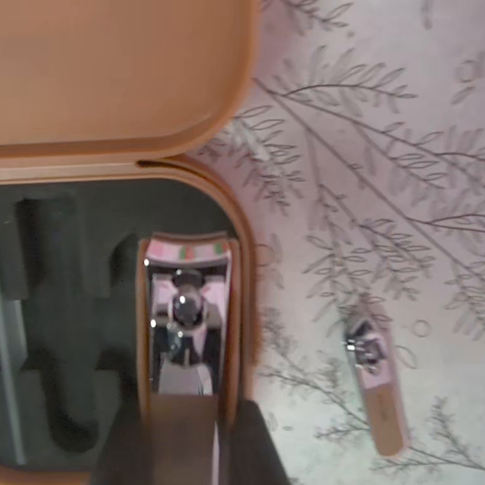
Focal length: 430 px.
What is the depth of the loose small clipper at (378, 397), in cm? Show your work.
Real size ≈ 5.4 cm
Edge pixels: (362, 315), (391, 456)
Apparent size = √((391 − 362)² + (456 − 315)²) = 144 px
Depth = focal length × real size ÷ apparent size = 430 × 5.4 ÷ 144 = 16.1 cm
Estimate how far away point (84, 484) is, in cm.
15.4
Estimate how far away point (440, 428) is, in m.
0.16
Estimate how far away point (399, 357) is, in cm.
15.7
